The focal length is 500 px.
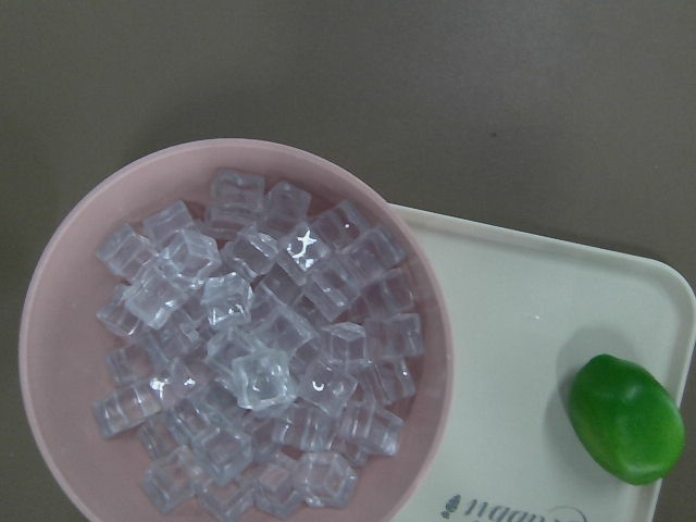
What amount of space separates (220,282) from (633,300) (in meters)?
0.24

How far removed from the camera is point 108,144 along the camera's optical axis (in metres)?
0.33

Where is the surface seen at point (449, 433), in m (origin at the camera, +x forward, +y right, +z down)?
(0.315, 0.063, 0.109)

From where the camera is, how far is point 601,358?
0.28 m

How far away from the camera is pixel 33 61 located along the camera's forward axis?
0.34m

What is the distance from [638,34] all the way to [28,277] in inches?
16.54

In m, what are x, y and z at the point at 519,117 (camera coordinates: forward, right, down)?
(0.312, 0.105, -0.088)

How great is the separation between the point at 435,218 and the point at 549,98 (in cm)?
10.1

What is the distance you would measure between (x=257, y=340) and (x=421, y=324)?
0.09m

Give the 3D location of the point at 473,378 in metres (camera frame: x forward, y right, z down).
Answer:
(0.313, 0.077, 0.075)

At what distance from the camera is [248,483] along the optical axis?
0.26 metres

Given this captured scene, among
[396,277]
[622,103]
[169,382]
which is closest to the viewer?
[396,277]

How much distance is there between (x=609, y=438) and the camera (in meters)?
0.27

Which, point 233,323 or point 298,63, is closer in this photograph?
point 233,323

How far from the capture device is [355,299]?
25.4cm

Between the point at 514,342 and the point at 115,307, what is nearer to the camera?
the point at 115,307

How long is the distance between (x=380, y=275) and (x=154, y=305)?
0.12 metres

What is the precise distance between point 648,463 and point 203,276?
25.4cm

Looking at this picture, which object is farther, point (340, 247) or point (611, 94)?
point (611, 94)

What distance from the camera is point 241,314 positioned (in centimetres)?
26.1

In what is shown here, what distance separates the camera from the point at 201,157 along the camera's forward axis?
9.22 inches

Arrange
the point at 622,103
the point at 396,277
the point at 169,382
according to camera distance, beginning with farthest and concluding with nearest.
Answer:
1. the point at 622,103
2. the point at 169,382
3. the point at 396,277

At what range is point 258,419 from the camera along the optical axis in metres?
0.26
